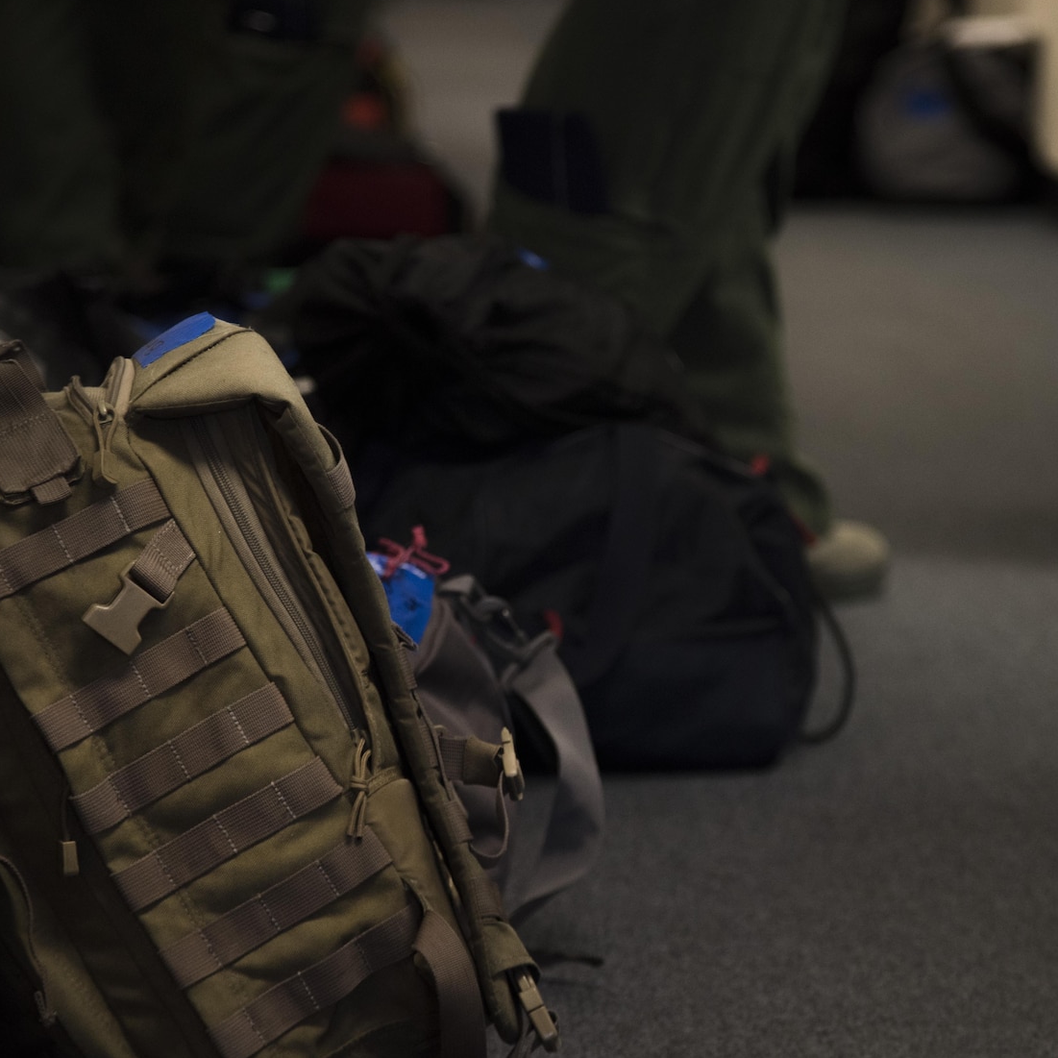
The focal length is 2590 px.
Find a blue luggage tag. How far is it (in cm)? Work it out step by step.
Position in the image: (407, 581)
Edges: (413, 529), (417, 641)
Apparent size = √((417 - 413)² + (641 - 529)²) = 112 px
Real size ≈ 8.9 cm
Depth = focal length × real size / apparent size = 2590 × 8.9 / 112 = 205.8 cm
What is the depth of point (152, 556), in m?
1.761
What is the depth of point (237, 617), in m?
1.786
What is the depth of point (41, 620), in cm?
175.9
